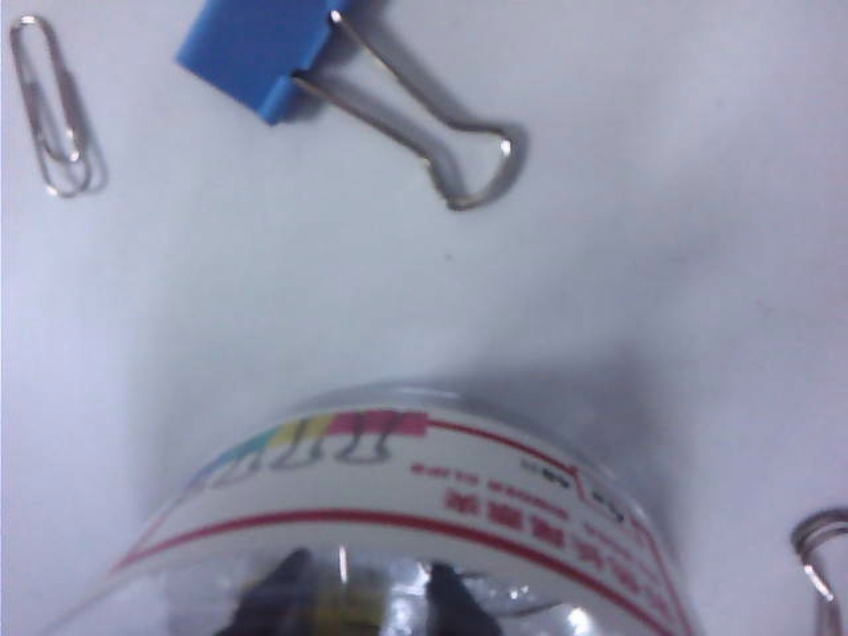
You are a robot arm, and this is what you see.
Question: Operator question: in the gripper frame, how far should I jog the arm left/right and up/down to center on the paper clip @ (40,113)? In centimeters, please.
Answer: left: 5.5 cm and up: 5.9 cm

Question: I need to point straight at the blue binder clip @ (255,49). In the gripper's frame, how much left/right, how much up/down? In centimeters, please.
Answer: left: 1.6 cm and up: 6.9 cm

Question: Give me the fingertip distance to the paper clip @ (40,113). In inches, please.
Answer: approximately 3.5 in

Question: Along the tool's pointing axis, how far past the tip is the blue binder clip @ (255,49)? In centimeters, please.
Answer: approximately 2.9 cm

